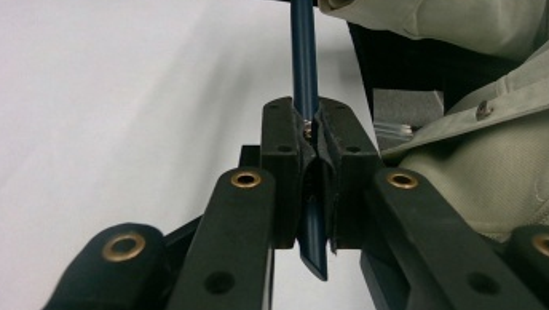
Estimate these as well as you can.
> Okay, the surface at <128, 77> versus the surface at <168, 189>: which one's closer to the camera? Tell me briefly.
It looks like the surface at <168, 189> is nearer.
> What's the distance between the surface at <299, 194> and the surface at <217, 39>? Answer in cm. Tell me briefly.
Approximately 35.3 cm.
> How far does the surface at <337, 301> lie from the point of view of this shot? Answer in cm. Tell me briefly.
18.2 cm or so.
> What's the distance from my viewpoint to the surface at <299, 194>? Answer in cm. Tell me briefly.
It's 8.9 cm away.
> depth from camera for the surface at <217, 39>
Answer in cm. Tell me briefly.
It's about 40.2 cm away.
